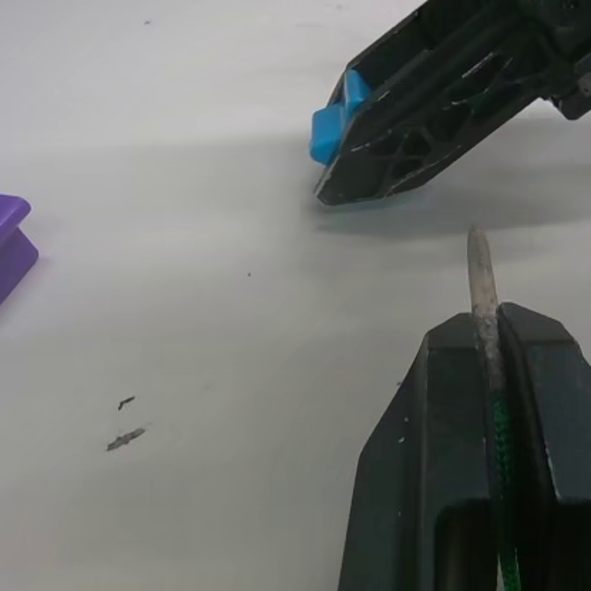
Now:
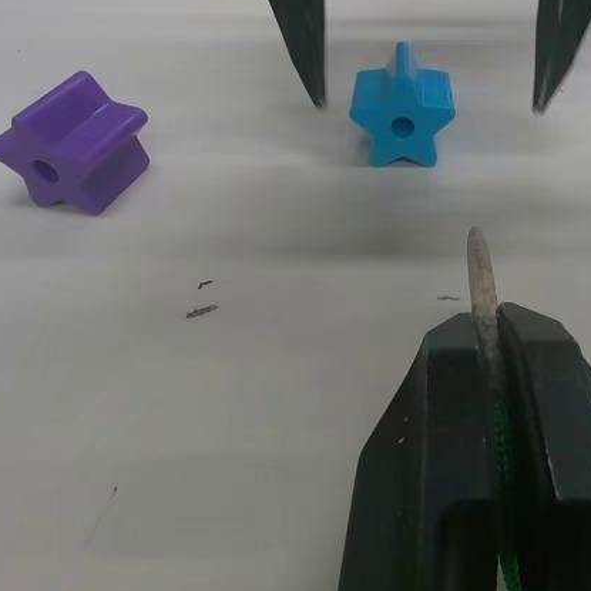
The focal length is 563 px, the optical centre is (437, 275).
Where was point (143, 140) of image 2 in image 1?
[27, 231]
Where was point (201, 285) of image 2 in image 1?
[122, 404]
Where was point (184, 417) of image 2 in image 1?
[123, 583]
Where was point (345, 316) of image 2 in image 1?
[298, 419]
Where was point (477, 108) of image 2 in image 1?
hidden
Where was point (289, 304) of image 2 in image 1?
[231, 412]
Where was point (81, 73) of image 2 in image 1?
out of view
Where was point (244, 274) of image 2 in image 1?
[172, 382]
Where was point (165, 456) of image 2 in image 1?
out of view
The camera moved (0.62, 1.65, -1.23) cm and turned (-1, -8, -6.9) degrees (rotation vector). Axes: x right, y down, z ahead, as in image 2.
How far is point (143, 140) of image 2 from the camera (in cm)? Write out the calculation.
Match in image 1: (27, 231)
Lens distortion: too large to triangulate
Depth ≈ 19.8 cm
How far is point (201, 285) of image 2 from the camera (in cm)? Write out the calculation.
Match in image 1: (122, 404)
Lens distortion: small
Without the rotation = (122, 404) rotated by (1, 8, 6.9) degrees = (208, 354)
Shift in y = 354 - 285 = 69 px
Pixels from centre = 354 - 275 = 79 px
Depth = (focal length * move down - pixels from centre * move ahead) / shift = (563 * 1.65 - 79 * (-1.23)) / 69 = (928.95 - (-97.17)) / 69 = 1026.12 / 69 = 14.9 cm
